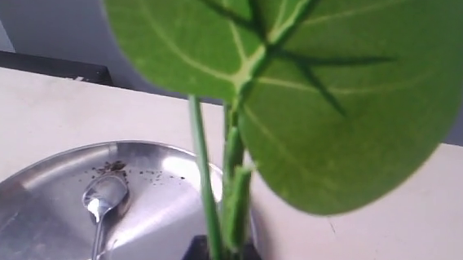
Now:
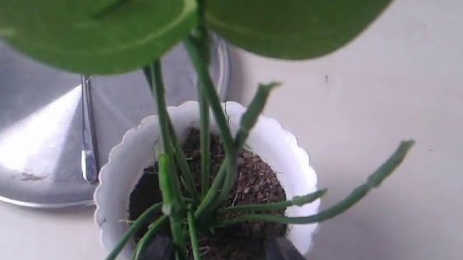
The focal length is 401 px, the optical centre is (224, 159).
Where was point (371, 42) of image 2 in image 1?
[428, 233]
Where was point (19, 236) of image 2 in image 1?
out of view
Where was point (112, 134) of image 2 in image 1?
out of view
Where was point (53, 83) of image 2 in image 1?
[63, 254]
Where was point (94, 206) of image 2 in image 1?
out of view
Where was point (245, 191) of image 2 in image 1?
out of view
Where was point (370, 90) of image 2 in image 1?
out of view
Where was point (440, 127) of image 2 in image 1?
out of view
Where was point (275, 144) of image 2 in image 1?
out of view
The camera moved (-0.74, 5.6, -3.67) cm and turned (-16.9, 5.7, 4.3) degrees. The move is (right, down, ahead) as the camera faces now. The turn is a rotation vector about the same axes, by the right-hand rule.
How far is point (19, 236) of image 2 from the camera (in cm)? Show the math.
In image 1: out of view, so can't triangulate
Estimated depth ≈ 28.7 cm
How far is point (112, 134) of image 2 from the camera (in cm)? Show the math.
In image 1: out of view, so can't triangulate
Estimated depth ≈ 32.0 cm
